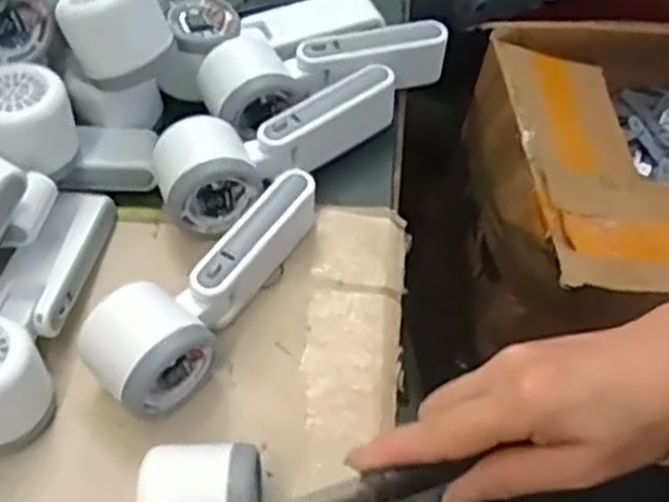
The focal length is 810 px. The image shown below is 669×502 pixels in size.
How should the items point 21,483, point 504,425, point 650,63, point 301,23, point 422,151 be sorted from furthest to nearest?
point 422,151, point 650,63, point 301,23, point 21,483, point 504,425

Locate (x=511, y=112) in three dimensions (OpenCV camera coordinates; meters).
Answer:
(0.180, -0.141, 0.829)

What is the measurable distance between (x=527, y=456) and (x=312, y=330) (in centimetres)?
17.3

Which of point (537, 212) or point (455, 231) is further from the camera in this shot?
point (455, 231)

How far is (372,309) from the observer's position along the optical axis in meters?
0.471

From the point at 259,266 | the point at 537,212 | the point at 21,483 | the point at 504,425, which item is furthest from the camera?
the point at 537,212

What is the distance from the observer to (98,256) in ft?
1.642

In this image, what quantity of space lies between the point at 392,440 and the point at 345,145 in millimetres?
244

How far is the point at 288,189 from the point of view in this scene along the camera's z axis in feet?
1.560

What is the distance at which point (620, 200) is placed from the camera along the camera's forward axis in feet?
2.694

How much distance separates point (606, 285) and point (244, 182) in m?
0.388

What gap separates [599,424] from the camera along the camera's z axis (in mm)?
316

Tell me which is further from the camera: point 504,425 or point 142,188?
point 142,188

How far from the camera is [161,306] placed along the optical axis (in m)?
0.430

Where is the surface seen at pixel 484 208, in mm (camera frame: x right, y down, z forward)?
(159, -45, 867)

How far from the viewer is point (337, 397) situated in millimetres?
443

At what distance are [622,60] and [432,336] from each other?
0.398m

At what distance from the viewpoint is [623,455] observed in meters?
0.317

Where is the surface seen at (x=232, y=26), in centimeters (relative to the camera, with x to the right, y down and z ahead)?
(-6.9, -15.1, 54.4)

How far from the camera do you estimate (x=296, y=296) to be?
0.484m

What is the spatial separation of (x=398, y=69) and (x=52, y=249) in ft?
0.843

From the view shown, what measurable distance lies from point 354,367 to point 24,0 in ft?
0.936
